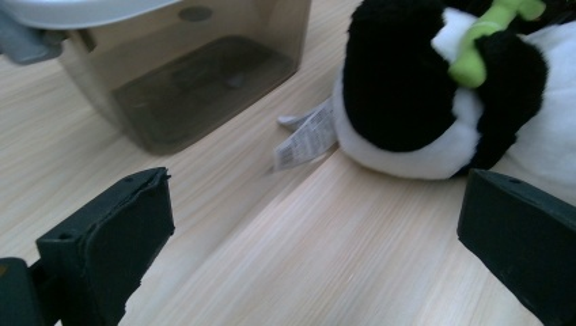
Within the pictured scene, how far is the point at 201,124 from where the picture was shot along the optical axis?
251mm

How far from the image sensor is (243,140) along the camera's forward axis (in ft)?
0.858

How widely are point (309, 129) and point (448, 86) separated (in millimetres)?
101

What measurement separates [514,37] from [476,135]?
0.179ft

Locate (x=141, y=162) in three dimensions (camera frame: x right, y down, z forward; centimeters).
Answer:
(-12.1, -0.1, 24.4)

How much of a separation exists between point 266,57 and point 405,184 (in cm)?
16.3

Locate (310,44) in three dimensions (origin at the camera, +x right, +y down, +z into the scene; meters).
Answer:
(0.028, -0.150, 0.371)

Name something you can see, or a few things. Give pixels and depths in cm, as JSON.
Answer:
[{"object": "box", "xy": [196, 75], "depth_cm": 21.5}, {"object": "panda toy", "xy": [434, 95], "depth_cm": 16.5}]

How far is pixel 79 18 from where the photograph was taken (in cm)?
14.0

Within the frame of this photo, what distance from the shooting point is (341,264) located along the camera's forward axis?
0.631ft

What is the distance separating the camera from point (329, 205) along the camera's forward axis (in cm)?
22.0

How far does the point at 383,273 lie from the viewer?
188 mm

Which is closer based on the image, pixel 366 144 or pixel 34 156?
pixel 366 144

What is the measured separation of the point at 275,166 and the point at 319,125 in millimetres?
49

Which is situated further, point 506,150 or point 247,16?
point 247,16

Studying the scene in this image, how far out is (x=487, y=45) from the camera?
15.7 centimetres

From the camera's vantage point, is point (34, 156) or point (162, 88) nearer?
point (162, 88)

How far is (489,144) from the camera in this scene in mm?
181
